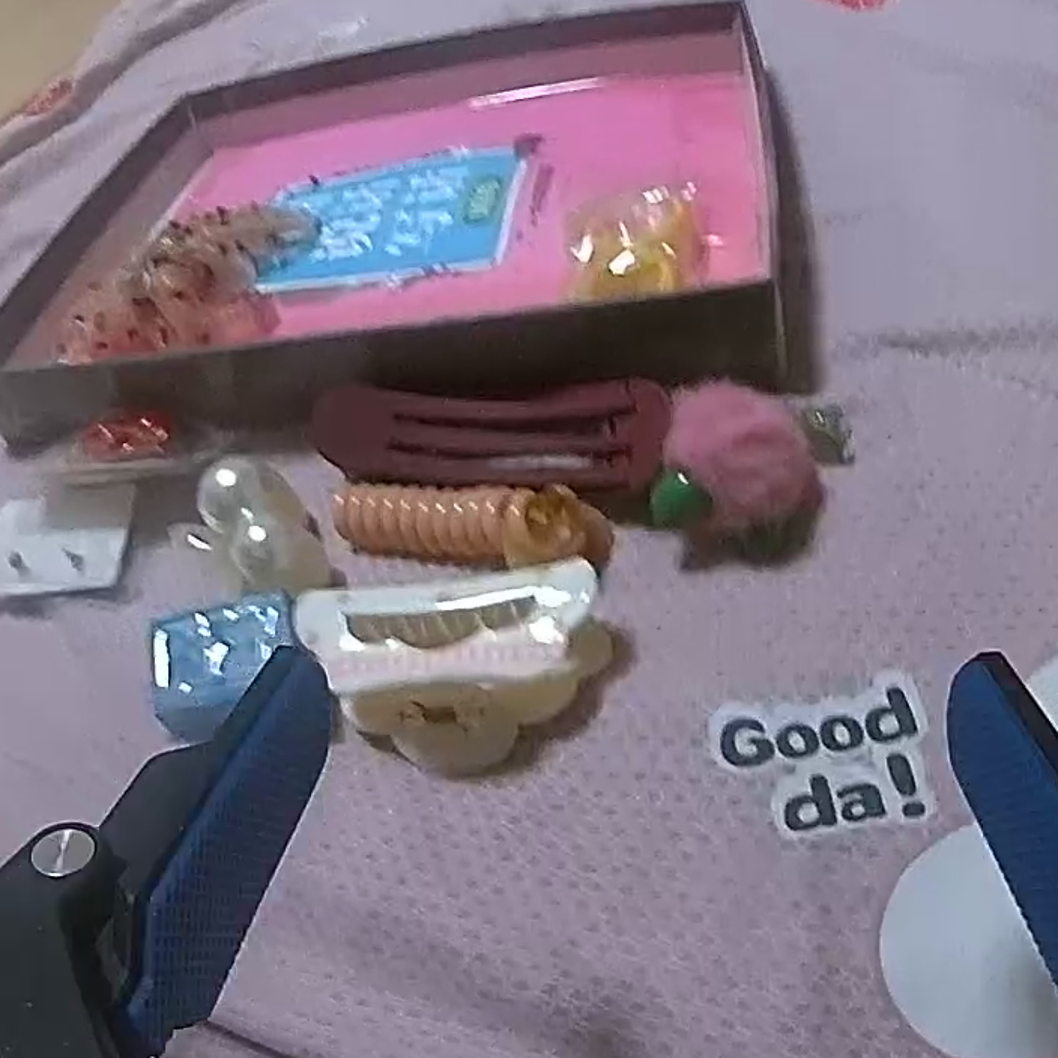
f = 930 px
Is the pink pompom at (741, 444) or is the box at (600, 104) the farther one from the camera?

The farther one is the box.

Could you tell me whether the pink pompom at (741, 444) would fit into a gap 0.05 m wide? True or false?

true

